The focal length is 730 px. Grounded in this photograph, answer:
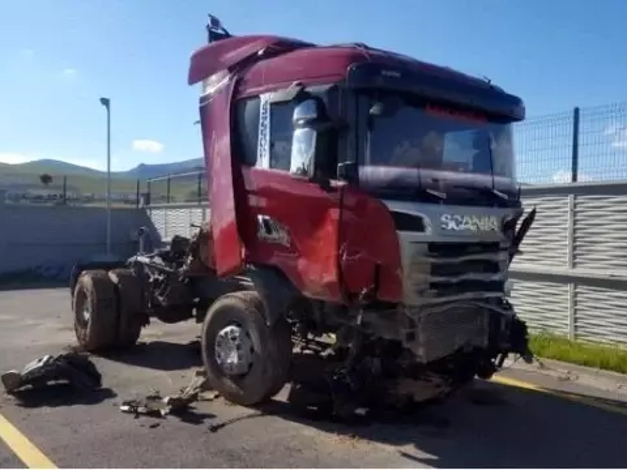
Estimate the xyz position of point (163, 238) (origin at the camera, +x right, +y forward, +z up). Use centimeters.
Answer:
(-423, 2072, -9)

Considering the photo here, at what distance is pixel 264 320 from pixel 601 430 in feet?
9.71

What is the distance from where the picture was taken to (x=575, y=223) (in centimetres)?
959

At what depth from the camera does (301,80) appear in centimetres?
591

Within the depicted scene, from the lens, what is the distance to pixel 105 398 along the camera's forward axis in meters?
6.76

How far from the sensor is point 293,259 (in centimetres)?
601

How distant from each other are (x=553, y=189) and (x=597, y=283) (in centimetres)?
144

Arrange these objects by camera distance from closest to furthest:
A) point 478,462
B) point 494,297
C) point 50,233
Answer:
point 478,462 → point 494,297 → point 50,233

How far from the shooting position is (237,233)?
647cm

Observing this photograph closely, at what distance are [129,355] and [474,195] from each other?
497 centimetres

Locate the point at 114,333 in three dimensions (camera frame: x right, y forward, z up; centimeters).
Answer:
(-242, 889, -120)

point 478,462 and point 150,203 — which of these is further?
point 150,203

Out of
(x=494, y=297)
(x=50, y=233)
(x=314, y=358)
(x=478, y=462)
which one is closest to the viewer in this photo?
(x=478, y=462)

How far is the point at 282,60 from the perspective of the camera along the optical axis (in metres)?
6.22

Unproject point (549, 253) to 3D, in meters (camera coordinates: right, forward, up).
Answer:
(3.23, 9.98, -0.26)

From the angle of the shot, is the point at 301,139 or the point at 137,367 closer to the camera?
the point at 301,139

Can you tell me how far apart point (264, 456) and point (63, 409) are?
2.14 m

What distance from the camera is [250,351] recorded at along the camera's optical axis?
633 cm

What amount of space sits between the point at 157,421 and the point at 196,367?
91.2 inches

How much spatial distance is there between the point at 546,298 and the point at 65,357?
20.6 ft

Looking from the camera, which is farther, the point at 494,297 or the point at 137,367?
the point at 137,367

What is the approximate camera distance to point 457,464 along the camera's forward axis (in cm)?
512

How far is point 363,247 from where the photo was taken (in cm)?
543
